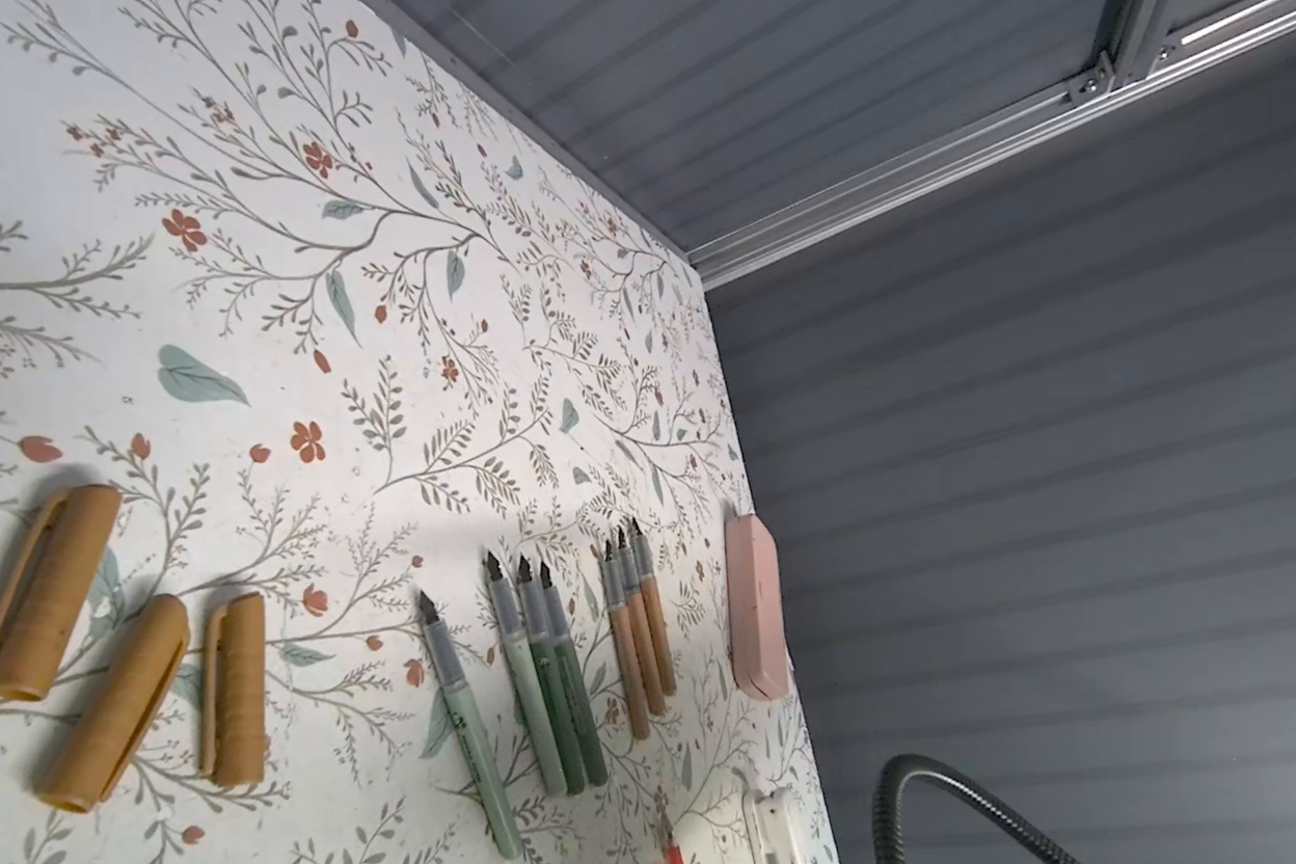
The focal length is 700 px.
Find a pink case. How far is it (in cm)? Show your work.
Position in the image: (751, 546)
Opposite edges: (745, 515), (763, 699)
Size in pixels = √((763 − 745)² + (699 − 515)²) = 185 px
Actual size ≈ 16.5 cm
Depth = focal length × actual size / size in pixels = 700 × 16.5 / 185 = 62.4 cm
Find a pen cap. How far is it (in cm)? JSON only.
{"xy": [31, 624], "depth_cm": 17.8}
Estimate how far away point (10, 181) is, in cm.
20.5
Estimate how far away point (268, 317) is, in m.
0.275
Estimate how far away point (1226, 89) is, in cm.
65.0
